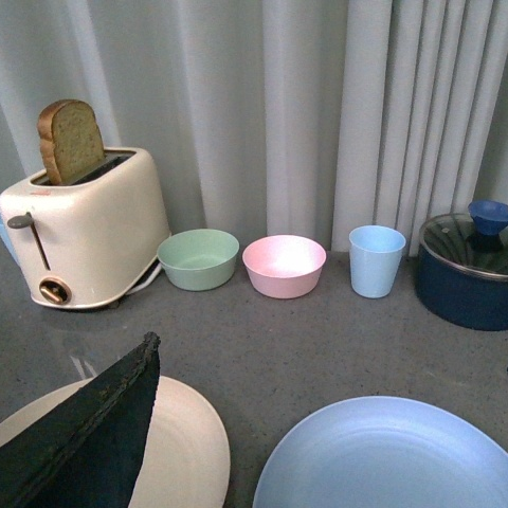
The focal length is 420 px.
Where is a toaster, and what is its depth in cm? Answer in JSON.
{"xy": [86, 237], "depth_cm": 48.8}
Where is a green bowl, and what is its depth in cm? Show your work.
Location: (196, 258)
Edges: (159, 259), (235, 259)
Apparent size = 235 - 159 = 76 px
Physical size ≈ 10.8 cm
Distance from the camera = focal length · physical size / apparent size = 420 · 10.8 / 76 = 59.7 cm
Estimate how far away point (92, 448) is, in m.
0.072
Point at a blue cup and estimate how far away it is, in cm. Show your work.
Location: (367, 280)
Edges: (377, 225), (377, 297)
Apparent size = 297 - 225 = 72 px
Physical size ≈ 10.1 cm
Distance from the camera = focal length · physical size / apparent size = 420 · 10.1 / 72 = 58.9 cm
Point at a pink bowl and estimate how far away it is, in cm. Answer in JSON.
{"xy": [283, 264], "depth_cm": 63.3}
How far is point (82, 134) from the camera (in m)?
0.555
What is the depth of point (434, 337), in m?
0.512
